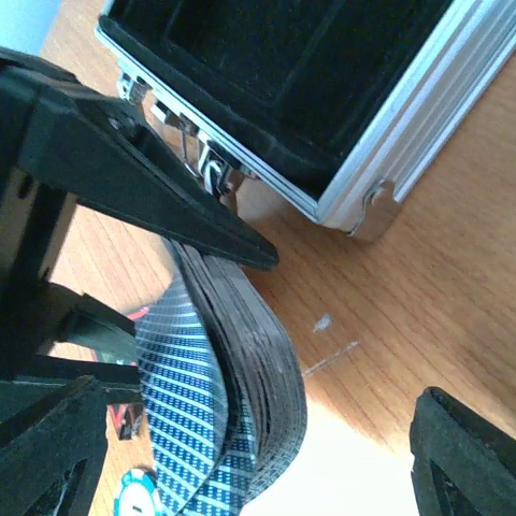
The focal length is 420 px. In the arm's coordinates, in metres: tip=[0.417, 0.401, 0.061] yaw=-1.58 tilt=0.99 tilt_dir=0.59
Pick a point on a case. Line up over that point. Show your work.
Case: pixel (327, 99)
Going straight down, the gripper lands at: (262, 399)
Offset right in the image ≈ 0.001 m
Offset up in the image ≈ 0.096 m
Image right, in the arm's axes = (cos(yaw), sin(yaw)) = (cos(-1.58), sin(-1.58)) = (-0.009, -1.000)
Image up, in the arm's axes = (-sin(yaw), cos(yaw)) = (1.000, -0.009)
Move = offset right * image right + offset up * image up = 0.001 * (-0.009, -1.000) + 0.096 * (1.000, -0.009) = (0.096, -0.002) m
Target = tip + move = (0.417, 0.401) + (0.096, -0.002) = (0.513, 0.399) m
Distance to move = sqrt(0.096^2 + (-0.002)^2) = 0.096 m
Lined up to begin with (within 0.02 m)? 0.096 >= 0.02, so no
